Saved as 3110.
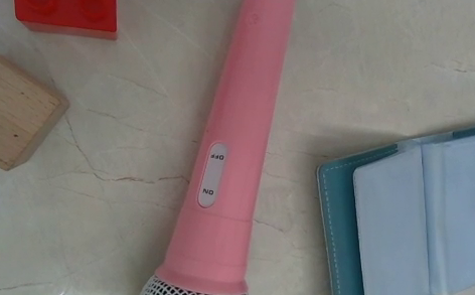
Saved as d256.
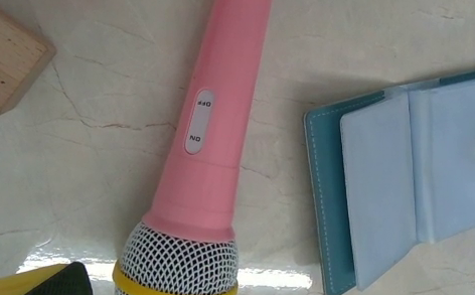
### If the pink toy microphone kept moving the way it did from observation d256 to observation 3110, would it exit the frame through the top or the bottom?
the bottom

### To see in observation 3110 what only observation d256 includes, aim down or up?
down

